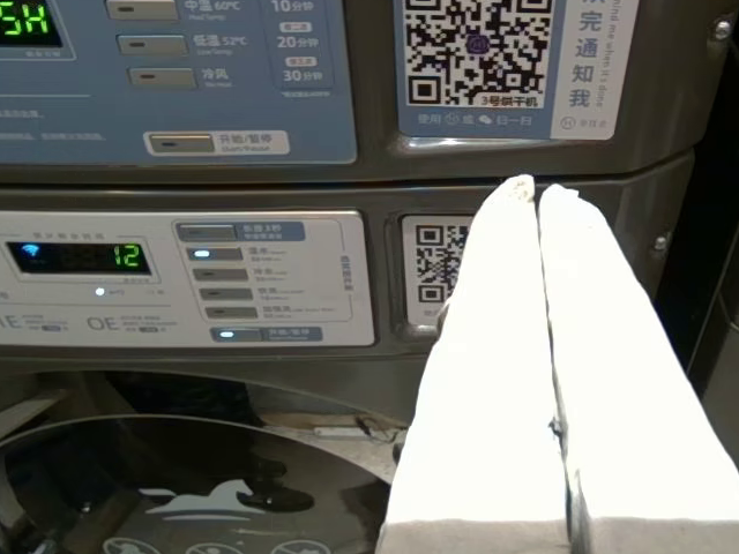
(1) does the surface at (346, 402) sit closer to the lens than the QR code sticker near (478, 44) does
Return a boolean.
Solution: False
(2) In this picture, how far from the camera is the surface at (510, 162) in m?
Solution: 0.353 meters
(3) Does the camera see the surface at (202, 356) at a greater distance than the surface at (305, 217)? Return a boolean.
Solution: True
(4) I'm trying to figure out if the surface at (206, 85) or the surface at (283, 321) is closer to the camera. Which?
Solution: The surface at (206, 85)
